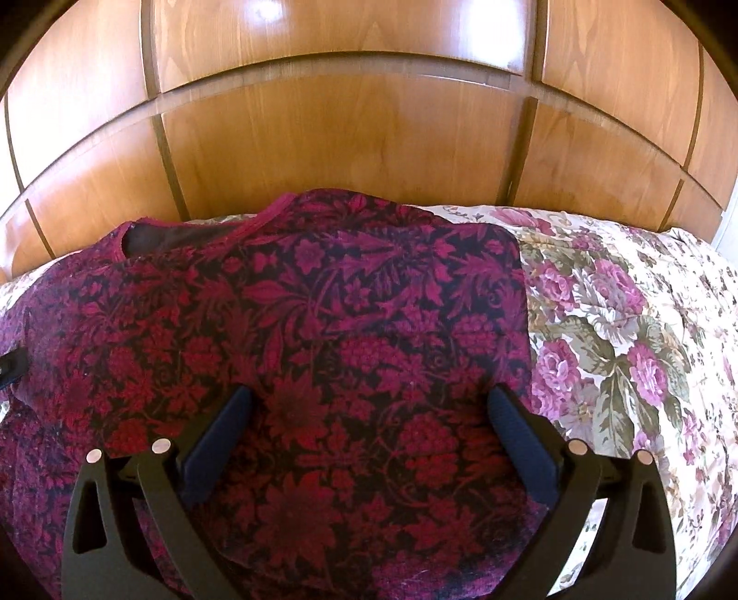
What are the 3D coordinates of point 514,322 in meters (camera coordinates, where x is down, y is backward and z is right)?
(0.007, -0.115, 0.066)

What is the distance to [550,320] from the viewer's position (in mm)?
159

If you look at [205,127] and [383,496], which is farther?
[205,127]

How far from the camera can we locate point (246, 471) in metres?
0.093

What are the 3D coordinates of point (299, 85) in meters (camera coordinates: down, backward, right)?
(-0.205, -0.197, -0.062)

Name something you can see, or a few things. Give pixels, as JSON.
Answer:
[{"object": "floral bedspread", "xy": [623, 323]}]

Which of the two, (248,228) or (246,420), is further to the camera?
(248,228)

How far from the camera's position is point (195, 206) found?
0.921ft

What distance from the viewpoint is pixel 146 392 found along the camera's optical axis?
0.346ft

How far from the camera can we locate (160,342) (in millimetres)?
114

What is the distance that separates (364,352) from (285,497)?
0.067 metres

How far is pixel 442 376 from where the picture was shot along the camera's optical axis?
11.1 centimetres

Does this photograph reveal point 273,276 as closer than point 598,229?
Yes

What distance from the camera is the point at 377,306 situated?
4.62 inches

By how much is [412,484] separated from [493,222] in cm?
23.0

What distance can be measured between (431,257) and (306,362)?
0.225ft

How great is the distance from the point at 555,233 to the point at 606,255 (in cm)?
6.4

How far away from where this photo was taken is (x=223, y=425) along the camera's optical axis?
8.3 centimetres
